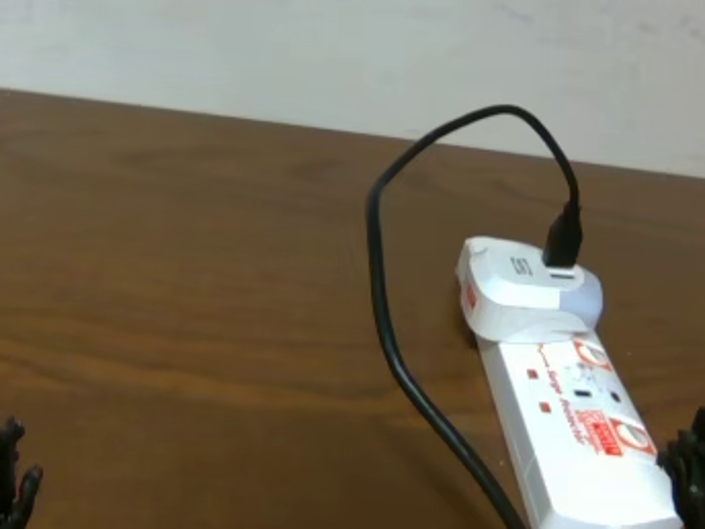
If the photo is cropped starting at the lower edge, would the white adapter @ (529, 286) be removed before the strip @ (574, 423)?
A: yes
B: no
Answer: B
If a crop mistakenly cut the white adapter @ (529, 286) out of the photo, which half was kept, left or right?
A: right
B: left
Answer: B
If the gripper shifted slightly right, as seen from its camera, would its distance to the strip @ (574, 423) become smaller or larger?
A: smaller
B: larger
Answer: A
